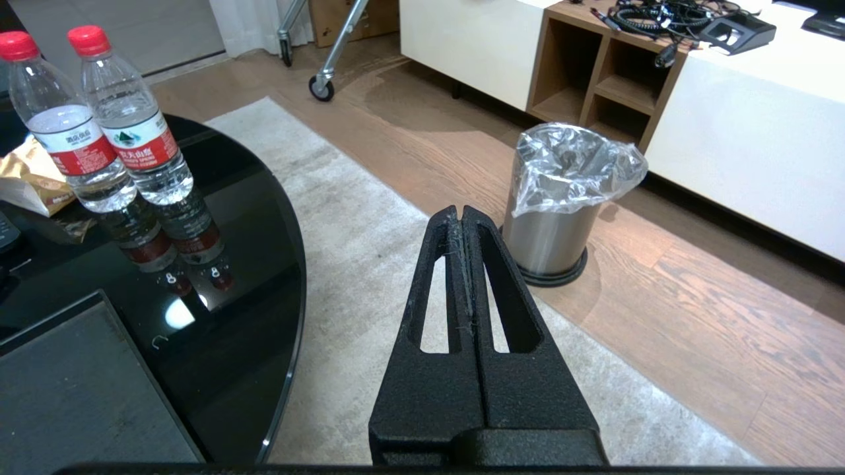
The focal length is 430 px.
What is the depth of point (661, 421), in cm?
80.4
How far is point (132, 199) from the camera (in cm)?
50.5
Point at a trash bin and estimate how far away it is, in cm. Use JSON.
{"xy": [562, 206], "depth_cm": 76.1}
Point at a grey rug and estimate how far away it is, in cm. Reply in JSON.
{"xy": [362, 225], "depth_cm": 117.0}
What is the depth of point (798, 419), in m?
0.806
